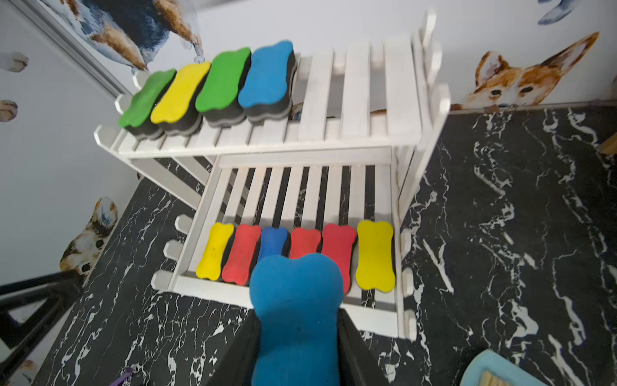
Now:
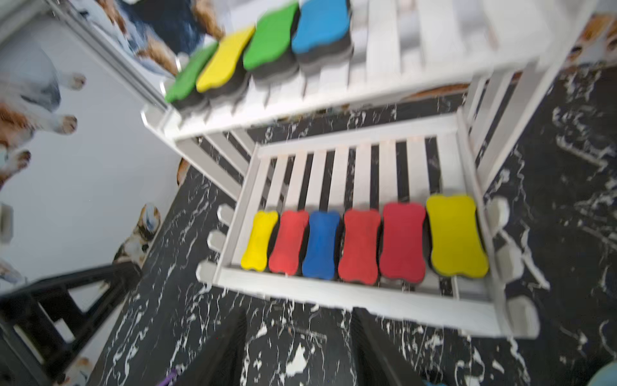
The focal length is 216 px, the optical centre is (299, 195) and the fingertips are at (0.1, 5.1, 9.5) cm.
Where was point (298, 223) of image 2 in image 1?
[251, 237]
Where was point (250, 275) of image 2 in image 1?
[204, 283]
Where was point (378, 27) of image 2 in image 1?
[314, 89]
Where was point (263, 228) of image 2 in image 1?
[219, 240]
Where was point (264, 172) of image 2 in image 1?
[225, 181]
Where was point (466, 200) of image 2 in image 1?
[387, 227]
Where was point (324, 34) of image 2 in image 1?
[266, 97]
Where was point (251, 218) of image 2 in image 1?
[208, 229]
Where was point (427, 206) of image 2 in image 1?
[358, 229]
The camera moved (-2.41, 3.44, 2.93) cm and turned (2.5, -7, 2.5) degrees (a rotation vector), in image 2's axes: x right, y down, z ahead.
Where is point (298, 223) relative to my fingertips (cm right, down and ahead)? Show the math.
In image 1: (251, 237)
Lens distortion: small
Without the rotation = (251, 237) rotated by (-2.5, 7, -2.5) degrees = (280, 247)
Shift in y = 247 - 223 = 24 px
Pixels from centre = 247 - 195 = 52 px
Depth = (focal length * move down - pixels from centre * move ahead) / shift = (216 * 3.44 - 52 * 2.93) / 24 = (743.04 - 152.36) / 24 = 590.68 / 24 = 24.6 cm
Right of the camera ≈ -0.1 cm
Down from the camera ≈ 3.0 cm
Offset = (right, down, depth) - fingertips = (-0.1, 3.0, 24.6) - (0.1, 5.1, 9.5) = (-0.2, -2.1, 15.1) cm
Would closing now pinch that exact spot? no
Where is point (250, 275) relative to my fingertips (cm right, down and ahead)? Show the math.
In image 1: (204, 283)
Lens distortion: small
Without the rotation = (204, 283) rotated by (-2.5, 7, -2.5) degrees = (237, 293)
Shift in y = 293 - 275 = 18 px
Pixels from centre = 293 - 195 = 98 px
Depth = (focal length * move down - pixels from centre * move ahead) / shift = (216 * 3.44 - 98 * 2.93) / 18 = (743.04 - 287.14) / 18 = 455.9 / 18 = 25.3 cm
Right of the camera ≈ -5.6 cm
Down from the camera ≈ 8.7 cm
Offset = (right, down, depth) - fingertips = (-5.6, 8.7, 25.3) - (0.1, 5.1, 9.5) = (-5.7, 3.6, 15.8) cm
Would closing now pinch that exact spot? no
